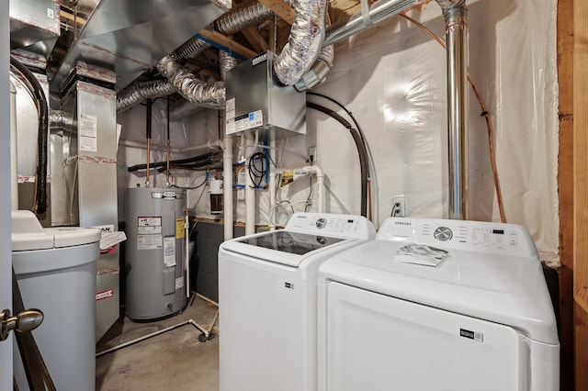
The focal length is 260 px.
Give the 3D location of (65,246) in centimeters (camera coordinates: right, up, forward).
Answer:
(-103, -23, 116)

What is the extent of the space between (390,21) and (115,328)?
321 centimetres

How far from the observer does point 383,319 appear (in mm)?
807

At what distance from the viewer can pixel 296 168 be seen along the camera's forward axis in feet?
6.86

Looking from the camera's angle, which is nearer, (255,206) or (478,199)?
(478,199)

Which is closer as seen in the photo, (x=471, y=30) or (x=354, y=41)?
(x=471, y=30)

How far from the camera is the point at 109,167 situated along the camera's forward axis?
2.00m

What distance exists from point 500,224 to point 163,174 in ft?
10.4

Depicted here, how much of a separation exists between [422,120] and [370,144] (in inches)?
13.2

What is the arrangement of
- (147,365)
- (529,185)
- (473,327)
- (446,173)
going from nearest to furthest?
(473,327)
(529,185)
(446,173)
(147,365)

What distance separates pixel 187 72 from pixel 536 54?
7.31ft

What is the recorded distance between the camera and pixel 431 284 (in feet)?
2.49

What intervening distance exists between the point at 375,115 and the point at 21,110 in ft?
7.66

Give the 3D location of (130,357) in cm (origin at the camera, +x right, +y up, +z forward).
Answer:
(-119, -117, 187)

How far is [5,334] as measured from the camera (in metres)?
0.52

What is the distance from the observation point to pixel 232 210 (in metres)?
2.47

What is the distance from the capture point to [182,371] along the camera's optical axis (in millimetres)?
1742

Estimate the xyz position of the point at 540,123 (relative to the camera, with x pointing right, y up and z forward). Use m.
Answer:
(1.12, 0.33, 1.17)

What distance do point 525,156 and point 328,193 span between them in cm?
110

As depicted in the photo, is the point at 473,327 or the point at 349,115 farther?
the point at 349,115

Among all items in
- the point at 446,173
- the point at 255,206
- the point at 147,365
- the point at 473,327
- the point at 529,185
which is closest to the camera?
the point at 473,327

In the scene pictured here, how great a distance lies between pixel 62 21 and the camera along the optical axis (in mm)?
1661

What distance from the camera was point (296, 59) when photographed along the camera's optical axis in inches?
58.4
